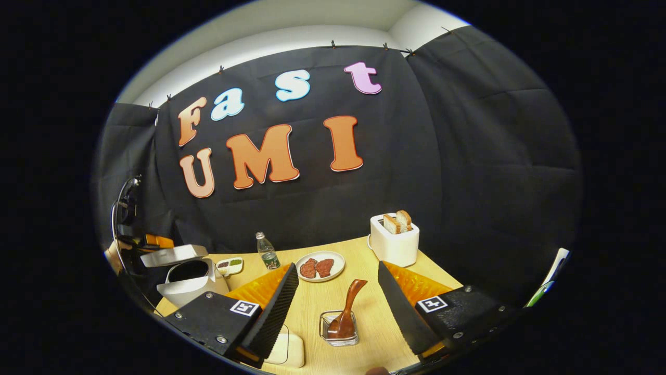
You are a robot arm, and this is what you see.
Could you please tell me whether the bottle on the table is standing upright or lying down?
The bottle is standing upright.
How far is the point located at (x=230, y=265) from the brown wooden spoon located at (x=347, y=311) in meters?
0.64 metres
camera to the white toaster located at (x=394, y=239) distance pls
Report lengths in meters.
0.44 metres
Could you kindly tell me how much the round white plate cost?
Sorry, I can't tell from the photo.
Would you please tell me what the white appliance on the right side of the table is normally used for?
It is a toaster, normally used for browning slices of bread.
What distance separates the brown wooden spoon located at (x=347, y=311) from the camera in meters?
0.25 metres
